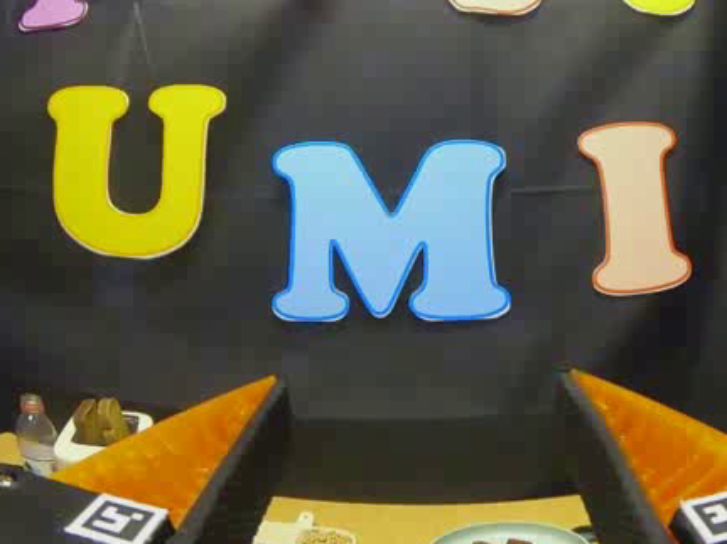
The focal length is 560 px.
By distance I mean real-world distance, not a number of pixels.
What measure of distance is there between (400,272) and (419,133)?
23.9 cm

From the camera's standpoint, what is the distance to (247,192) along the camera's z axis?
81.3 cm

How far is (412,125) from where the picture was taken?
79.7cm

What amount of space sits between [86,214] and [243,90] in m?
0.360

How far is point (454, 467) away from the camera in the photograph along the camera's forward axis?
2.553 feet

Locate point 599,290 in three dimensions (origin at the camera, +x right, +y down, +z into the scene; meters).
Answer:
(0.347, 0.044, 0.761)

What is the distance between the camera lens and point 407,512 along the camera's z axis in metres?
0.755

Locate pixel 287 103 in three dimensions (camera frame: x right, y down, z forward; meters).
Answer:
(-0.124, -0.296, 0.816)

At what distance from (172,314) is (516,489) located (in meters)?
0.609

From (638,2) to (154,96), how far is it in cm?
87.7

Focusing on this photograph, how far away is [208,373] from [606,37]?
89.9cm

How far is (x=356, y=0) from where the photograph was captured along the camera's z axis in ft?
2.666

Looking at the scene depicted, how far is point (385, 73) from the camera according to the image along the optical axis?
0.803 m

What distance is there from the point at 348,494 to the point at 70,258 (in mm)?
618

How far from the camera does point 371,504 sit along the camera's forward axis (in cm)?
78.6

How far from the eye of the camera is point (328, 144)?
809 millimetres

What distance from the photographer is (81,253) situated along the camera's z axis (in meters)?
0.832

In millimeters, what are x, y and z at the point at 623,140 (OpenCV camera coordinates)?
(408, -220, 760)
